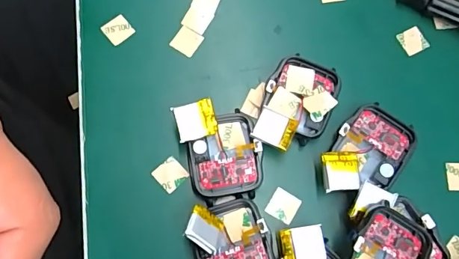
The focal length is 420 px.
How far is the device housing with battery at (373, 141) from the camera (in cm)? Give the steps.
Edges: (341, 124), (402, 168)
Actual size ≈ 4.1 cm
Apparent size = √((402 − 341)² + (168 − 124)²) = 75 px
Distance from the camera = focal length × actual size ÷ apparent size = 420 × 4.1 ÷ 75 = 23.0 cm
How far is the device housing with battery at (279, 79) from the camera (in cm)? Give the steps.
Edges: (334, 68), (301, 145)
Actual size ≈ 4.7 cm
Apparent size = √((334 − 301)² + (145 − 68)²) = 84 px
Distance from the camera = focal length × actual size ÷ apparent size = 420 × 4.7 ÷ 84 = 23.5 cm
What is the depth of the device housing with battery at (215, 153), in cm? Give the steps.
Edges: (207, 97), (236, 195)
Actual size ≈ 5.4 cm
Apparent size = √((236 − 207)² + (195 − 97)²) = 102 px
Distance from the camera = focal length × actual size ÷ apparent size = 420 × 5.4 ÷ 102 = 22.2 cm
